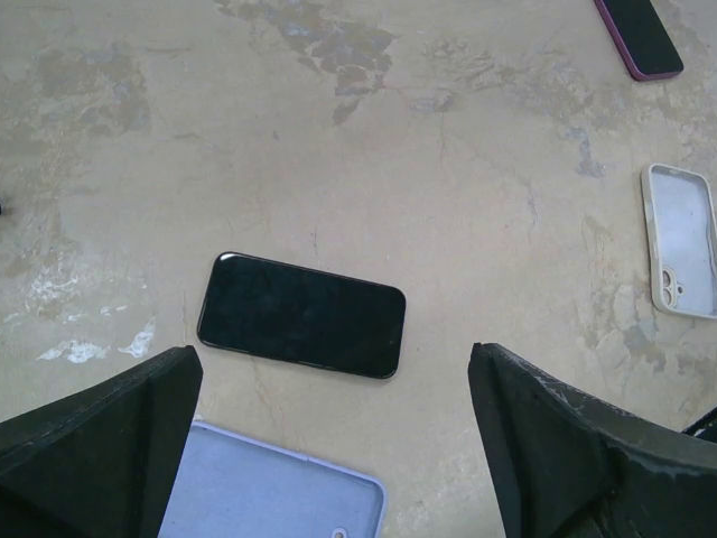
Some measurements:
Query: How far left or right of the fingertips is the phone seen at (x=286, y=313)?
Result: left 1.8 inches
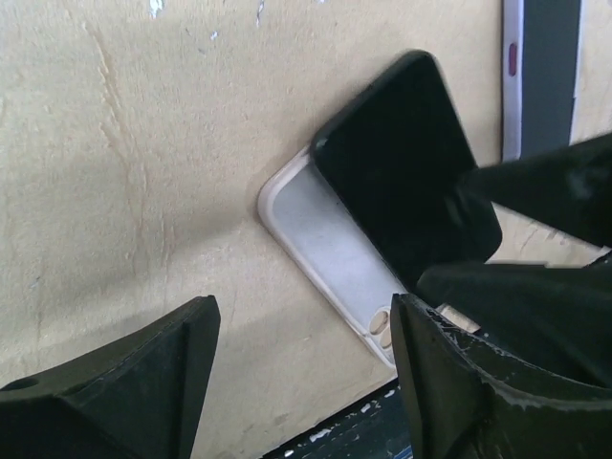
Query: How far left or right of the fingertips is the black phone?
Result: right 1.5 inches
